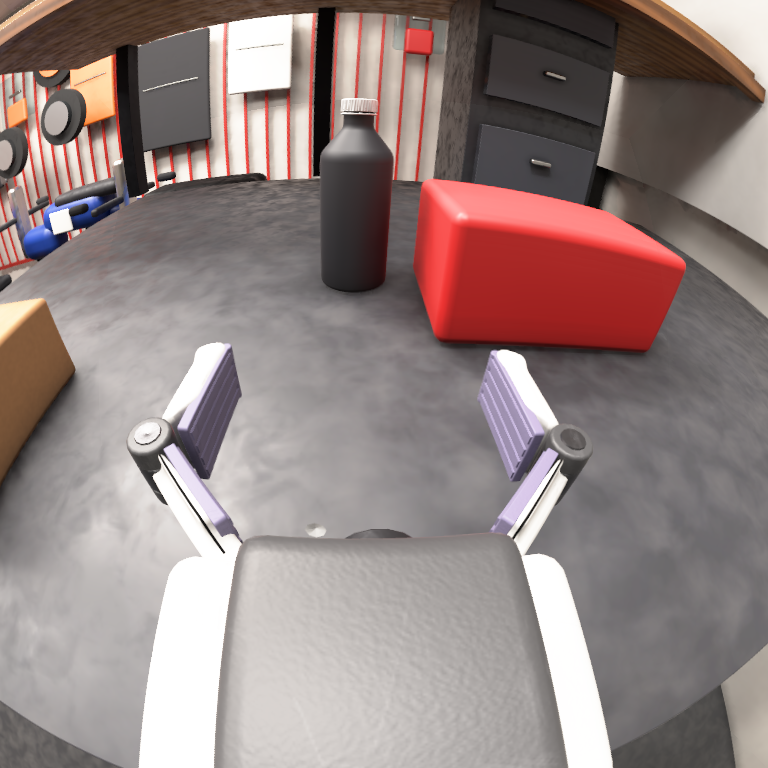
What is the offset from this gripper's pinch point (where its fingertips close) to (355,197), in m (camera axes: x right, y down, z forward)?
(-0.020, -0.184, 0.198)

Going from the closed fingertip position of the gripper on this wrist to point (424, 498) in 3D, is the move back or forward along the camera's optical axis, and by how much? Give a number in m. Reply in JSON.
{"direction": "forward", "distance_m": 0.081}

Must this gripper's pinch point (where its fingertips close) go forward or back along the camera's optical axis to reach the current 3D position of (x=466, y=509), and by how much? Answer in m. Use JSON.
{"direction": "forward", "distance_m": 0.076}

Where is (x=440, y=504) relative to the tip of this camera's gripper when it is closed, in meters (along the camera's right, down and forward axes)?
(0.043, 0.079, 0.078)

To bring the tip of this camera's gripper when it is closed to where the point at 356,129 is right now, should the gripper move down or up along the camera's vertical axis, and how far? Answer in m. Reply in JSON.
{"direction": "up", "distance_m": 0.253}

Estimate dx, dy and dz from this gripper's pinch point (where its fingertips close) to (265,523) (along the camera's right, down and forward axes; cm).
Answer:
(-6.2, 8.7, 6.0)

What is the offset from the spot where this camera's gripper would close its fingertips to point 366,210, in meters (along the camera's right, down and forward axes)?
(-0.010, -0.175, 0.210)

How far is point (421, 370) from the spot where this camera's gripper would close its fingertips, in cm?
18.1

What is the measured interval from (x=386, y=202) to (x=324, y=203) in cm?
6.6

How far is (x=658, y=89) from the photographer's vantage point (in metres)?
0.758

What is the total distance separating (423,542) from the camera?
0.036m

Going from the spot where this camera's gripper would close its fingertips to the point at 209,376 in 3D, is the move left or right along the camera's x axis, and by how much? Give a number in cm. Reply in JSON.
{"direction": "left", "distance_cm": 4.8}

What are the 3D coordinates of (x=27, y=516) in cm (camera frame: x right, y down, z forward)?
(-26.2, 9.7, 16.1)

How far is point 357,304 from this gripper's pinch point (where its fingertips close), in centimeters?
27.1

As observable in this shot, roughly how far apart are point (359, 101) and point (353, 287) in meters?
0.208

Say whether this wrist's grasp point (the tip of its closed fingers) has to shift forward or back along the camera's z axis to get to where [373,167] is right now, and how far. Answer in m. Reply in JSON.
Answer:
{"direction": "forward", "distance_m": 0.181}

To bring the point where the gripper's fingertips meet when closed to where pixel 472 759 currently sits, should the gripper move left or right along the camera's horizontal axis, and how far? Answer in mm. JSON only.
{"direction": "right", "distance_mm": 16}

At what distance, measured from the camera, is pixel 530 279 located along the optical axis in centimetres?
29.3

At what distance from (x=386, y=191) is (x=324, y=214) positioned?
0.071m

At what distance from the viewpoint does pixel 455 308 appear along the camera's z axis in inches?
12.24
